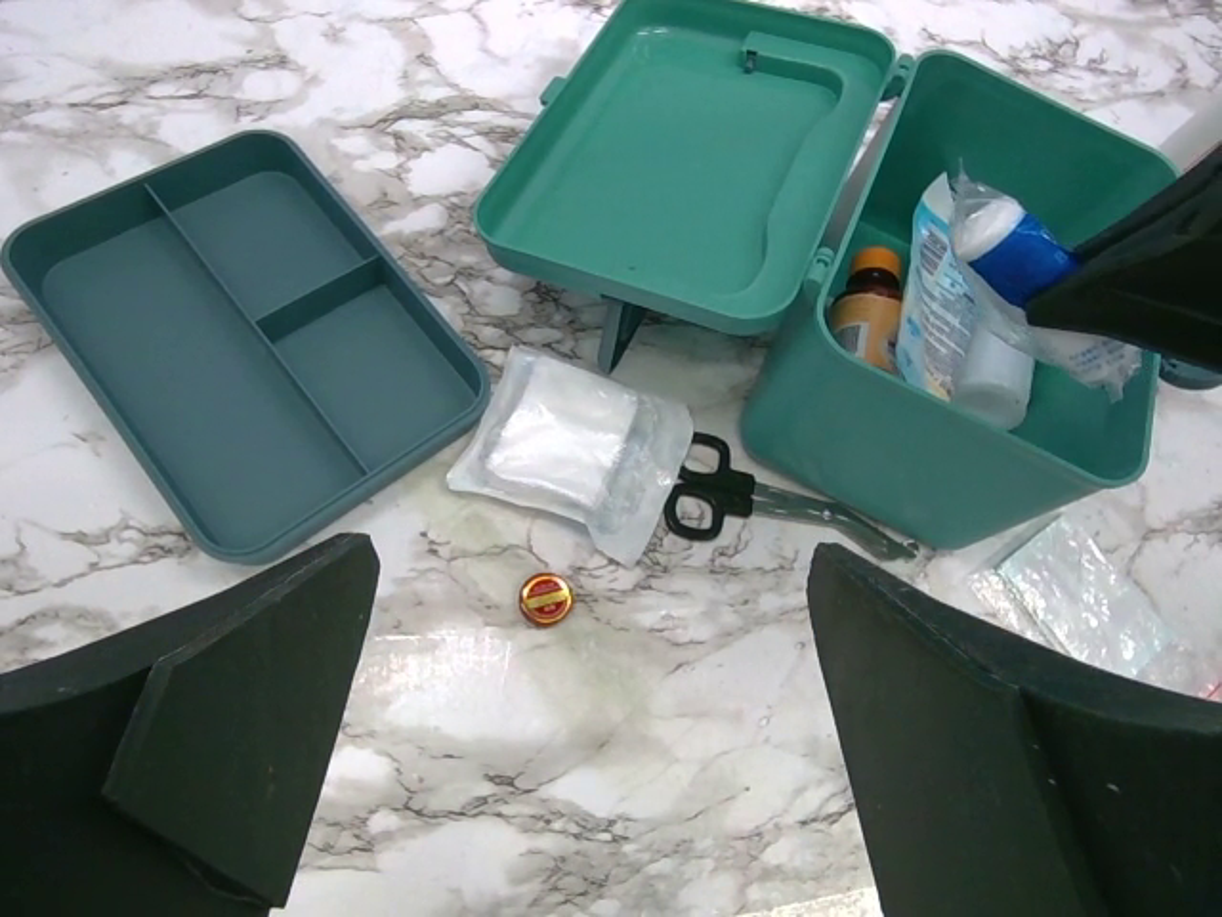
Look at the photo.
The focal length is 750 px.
Using the wrist camera's axes, express the position of the cap at (545,600) relative to the dark teal compartment tray at (256,344) as left/right, up/down and forward/back distances. Answer in cm. Count left and down and forward as positive. [-15.6, 13.0, -2.9]
Is the cap at (545,600) less broad than 1cm? Write 1 for yes and 0 for no. 0
Toward which side of the image, left or right, must the brown bottle move to be horizontally centred? left
